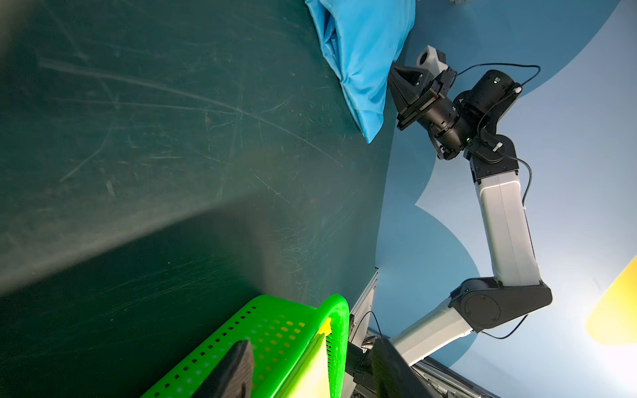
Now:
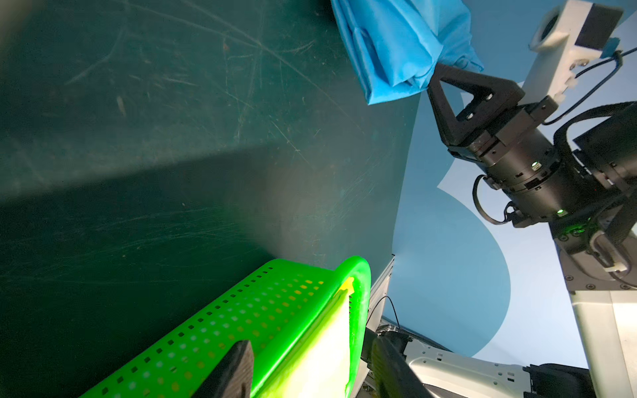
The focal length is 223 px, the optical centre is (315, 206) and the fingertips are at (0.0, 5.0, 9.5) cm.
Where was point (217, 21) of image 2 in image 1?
[199, 100]
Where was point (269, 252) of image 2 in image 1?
[254, 288]
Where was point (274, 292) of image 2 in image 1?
[257, 335]
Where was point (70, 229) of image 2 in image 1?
[61, 305]
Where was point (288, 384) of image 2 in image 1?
out of view
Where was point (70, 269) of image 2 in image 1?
[60, 341]
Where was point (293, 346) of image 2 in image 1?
[275, 396]
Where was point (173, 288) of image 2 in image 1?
[159, 340]
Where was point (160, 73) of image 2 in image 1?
[147, 154]
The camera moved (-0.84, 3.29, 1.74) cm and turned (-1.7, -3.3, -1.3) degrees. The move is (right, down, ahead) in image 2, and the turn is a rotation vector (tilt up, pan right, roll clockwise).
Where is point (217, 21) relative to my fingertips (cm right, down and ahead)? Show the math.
Match in image 1: (199, 100)
Lens distortion: small
With the camera's turn undone = (199, 100) rotated by (1.7, 3.3, 1.3) degrees = (216, 92)
Disparity in y = 92 − 21 = 71 px
Pixels from centre = 92 − 206 = -114 px
Depth = (focal length × move down − pixels from centre × move ahead) / disparity = (223 × 3.29 − (-114) × 1.74) / 71 = (733.67 − (-198.36)) / 71 = 932.03 / 71 = 13.1 cm
Right of the camera ≈ -5.8 cm
Down from the camera ≈ -10.2 cm
Offset = (right, down, depth) − fingertips = (-5.8, -10.2, 13.1) − (0.0, 5.0, 9.5) = (-5.8, -15.2, 3.6) cm
Between the fingers? no
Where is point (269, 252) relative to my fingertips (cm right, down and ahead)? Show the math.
Match in image 1: (254, 288)
Lens distortion: small
With the camera's turn undone = (254, 288) rotated by (1.7, 3.3, 1.3) degrees = (266, 278)
Disparity in y = 278 − 252 = 26 px
Pixels from centre = 278 − 206 = 72 px
Depth = (focal length × move down − pixels from centre × move ahead) / disparity = (223 × 3.29 − 72 × 1.74) / 26 = (733.67 − 125.28) / 26 = 608.39 / 26 = 23.4 cm
Right of the camera ≈ -4.7 cm
Down from the camera ≈ 4.6 cm
Offset = (right, down, depth) − fingertips = (-4.7, 4.6, 23.4) − (0.0, 5.0, 9.5) = (-4.7, -0.4, 13.9) cm
Between the fingers? no
